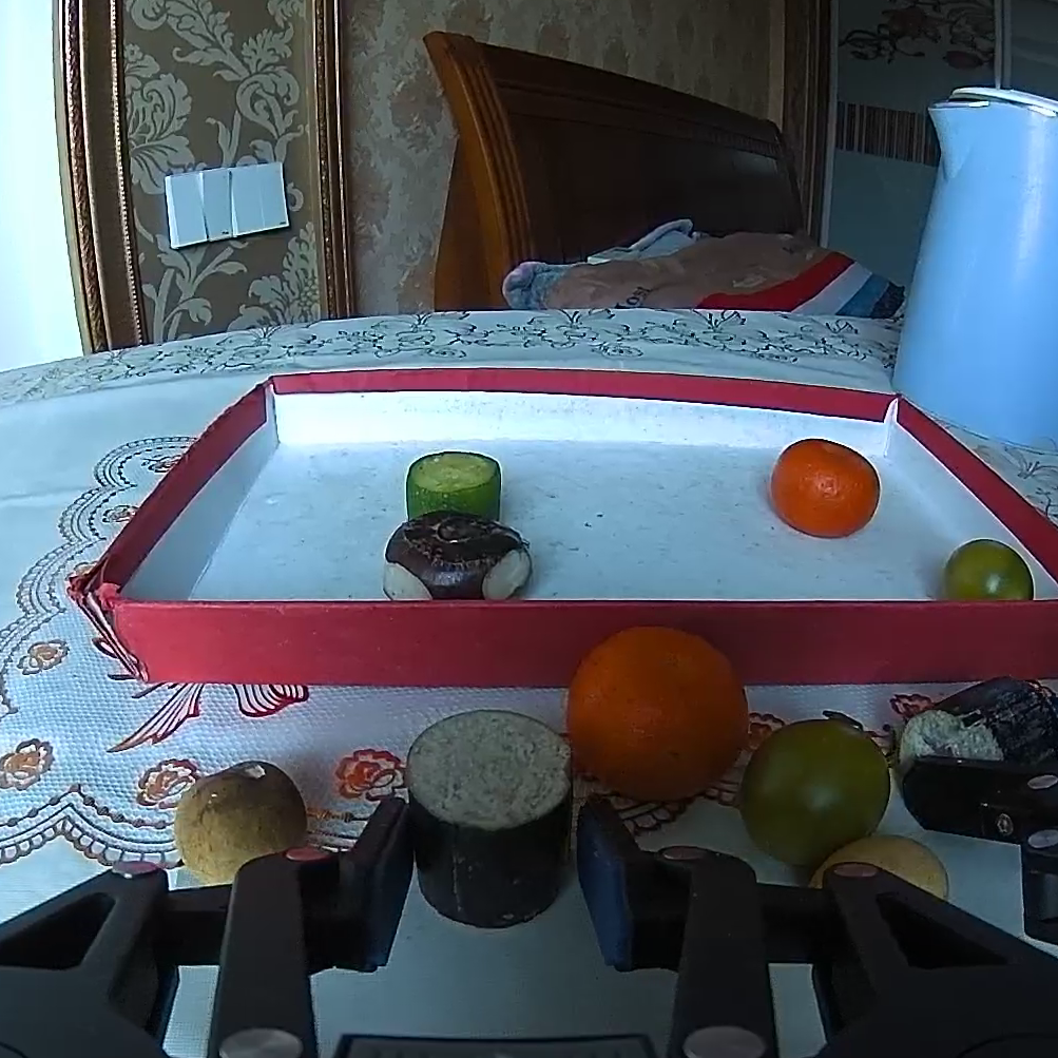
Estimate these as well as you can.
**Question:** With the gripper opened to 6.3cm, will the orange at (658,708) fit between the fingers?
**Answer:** yes

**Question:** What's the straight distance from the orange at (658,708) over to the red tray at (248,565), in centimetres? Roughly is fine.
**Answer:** 16cm

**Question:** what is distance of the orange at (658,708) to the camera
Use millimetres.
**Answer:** 173mm

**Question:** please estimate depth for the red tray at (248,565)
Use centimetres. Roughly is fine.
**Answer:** 27cm

